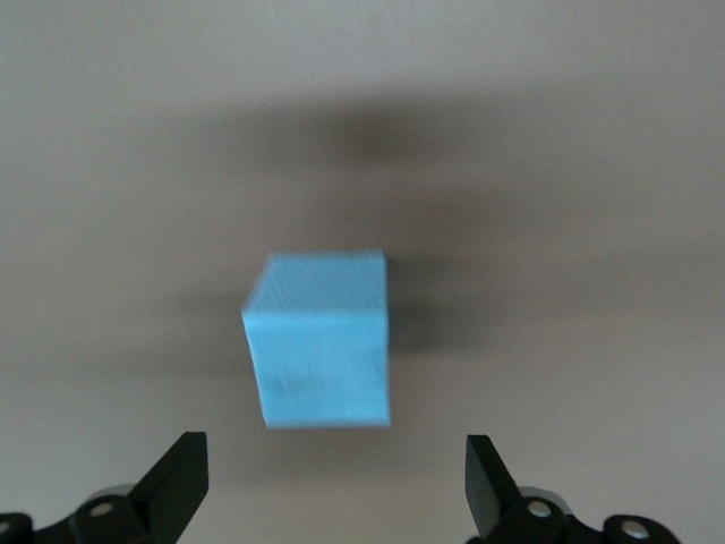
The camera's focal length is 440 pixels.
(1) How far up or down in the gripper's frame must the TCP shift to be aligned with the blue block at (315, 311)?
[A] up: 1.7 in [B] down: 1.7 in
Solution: A
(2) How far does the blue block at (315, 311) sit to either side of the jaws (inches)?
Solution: Left: 0.5 in
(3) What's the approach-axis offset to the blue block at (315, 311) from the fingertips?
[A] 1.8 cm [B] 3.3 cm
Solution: B
